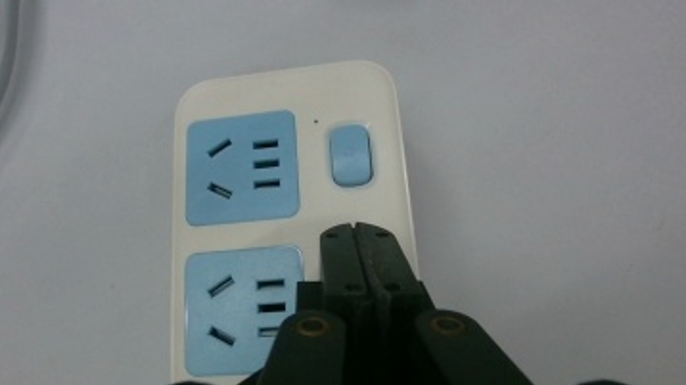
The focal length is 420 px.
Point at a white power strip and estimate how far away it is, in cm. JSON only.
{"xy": [286, 96], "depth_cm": 12.8}
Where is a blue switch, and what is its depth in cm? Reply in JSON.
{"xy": [353, 154], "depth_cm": 12.0}
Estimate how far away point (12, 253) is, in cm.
16.1
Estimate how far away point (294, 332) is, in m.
0.07
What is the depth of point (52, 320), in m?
0.15
